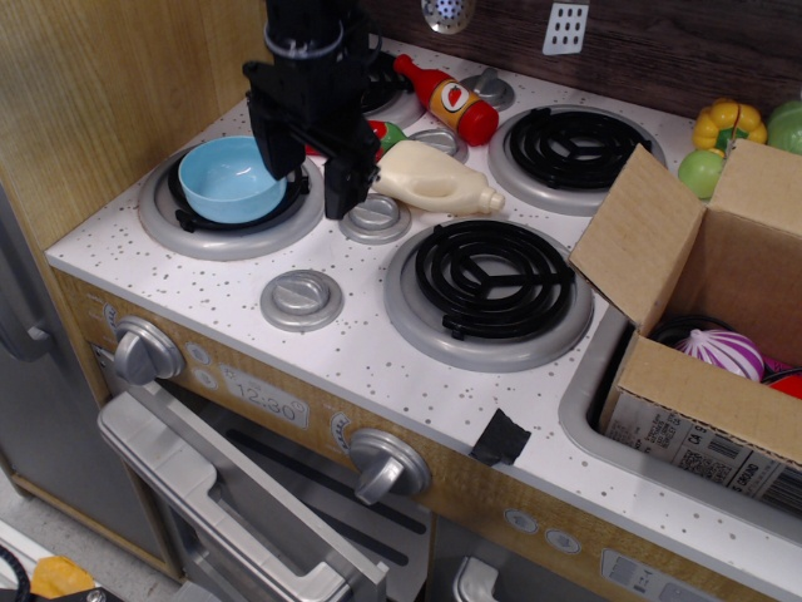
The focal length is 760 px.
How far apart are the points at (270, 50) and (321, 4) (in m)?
0.038
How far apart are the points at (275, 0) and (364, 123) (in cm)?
8.0
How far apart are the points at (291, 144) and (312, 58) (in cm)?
10.6
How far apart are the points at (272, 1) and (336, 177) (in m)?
0.098
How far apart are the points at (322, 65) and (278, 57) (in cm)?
2.4
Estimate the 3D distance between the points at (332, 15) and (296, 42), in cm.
2.2
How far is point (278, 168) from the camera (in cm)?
48.2
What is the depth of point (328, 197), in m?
0.445
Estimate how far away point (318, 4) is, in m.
0.359
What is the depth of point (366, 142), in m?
0.407
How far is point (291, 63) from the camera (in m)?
0.379
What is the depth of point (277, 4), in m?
0.365
